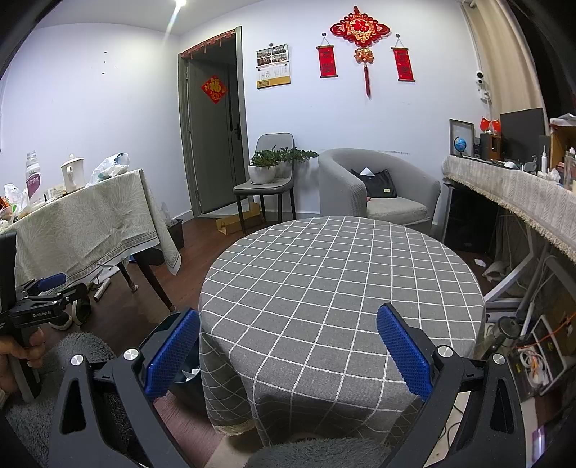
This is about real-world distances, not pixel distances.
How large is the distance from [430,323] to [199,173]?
269.4 centimetres

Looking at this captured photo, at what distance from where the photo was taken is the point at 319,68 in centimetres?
138.1

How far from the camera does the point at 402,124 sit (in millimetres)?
1368

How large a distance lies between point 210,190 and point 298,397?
2.742 m

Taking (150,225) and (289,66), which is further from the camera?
(289,66)

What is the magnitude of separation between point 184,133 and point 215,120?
1.545ft

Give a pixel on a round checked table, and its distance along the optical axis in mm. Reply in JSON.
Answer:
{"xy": [342, 281], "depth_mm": 326}

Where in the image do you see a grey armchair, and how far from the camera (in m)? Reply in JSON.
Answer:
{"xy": [378, 187], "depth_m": 1.407}

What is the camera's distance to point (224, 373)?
0.932ft

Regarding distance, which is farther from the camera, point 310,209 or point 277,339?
point 310,209

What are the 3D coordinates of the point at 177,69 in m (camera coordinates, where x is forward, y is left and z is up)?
(1.707, 1.266, 1.983)

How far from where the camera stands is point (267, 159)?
146.3 centimetres

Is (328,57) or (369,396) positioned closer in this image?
(369,396)

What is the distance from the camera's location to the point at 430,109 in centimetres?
121.5

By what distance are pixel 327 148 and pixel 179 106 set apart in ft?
5.770

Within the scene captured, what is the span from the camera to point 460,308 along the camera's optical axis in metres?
0.228

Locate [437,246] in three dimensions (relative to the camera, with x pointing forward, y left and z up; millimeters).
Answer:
(397, -323, -8)

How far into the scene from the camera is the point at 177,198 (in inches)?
88.06

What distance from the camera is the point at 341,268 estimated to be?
1.177 ft
